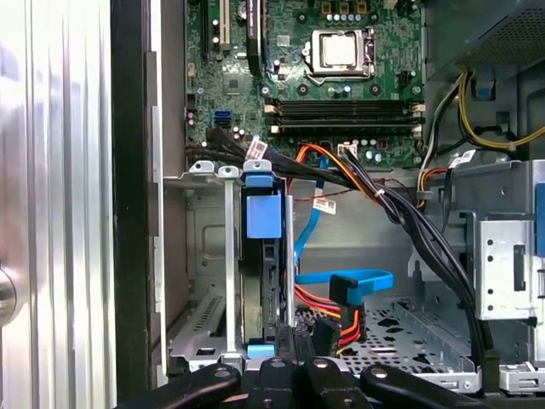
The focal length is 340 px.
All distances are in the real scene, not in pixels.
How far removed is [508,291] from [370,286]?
0.094m

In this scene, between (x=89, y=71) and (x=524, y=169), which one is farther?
(x=89, y=71)

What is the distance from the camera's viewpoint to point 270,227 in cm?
20.7

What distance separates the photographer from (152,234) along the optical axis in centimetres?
19.5

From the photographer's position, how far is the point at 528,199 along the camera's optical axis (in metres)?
0.208

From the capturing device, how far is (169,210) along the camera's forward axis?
0.291m

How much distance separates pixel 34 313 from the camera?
0.366 metres

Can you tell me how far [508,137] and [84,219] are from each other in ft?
1.522

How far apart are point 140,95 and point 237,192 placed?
0.258 feet

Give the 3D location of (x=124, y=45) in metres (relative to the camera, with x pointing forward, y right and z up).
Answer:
(0.188, -0.082, 0.092)

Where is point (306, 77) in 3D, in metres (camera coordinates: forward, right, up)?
(0.343, 0.036, 0.134)

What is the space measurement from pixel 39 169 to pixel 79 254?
10.2 centimetres

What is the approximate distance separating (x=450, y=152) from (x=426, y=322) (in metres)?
0.177

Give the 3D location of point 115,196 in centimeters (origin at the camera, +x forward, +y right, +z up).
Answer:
(18.9, -8.8, 0.7)

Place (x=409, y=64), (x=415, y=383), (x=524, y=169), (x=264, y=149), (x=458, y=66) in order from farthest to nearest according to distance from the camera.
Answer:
(x=409, y=64)
(x=458, y=66)
(x=264, y=149)
(x=524, y=169)
(x=415, y=383)

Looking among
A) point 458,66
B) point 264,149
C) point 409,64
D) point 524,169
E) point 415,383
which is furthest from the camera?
point 409,64

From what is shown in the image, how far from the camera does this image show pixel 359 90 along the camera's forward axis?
34.5 centimetres

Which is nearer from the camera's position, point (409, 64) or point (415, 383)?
point (415, 383)

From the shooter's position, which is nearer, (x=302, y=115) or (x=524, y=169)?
(x=524, y=169)

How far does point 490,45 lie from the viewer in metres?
0.278

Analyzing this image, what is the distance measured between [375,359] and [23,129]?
402 mm

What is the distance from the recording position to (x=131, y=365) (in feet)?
0.625

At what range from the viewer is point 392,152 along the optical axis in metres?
0.348
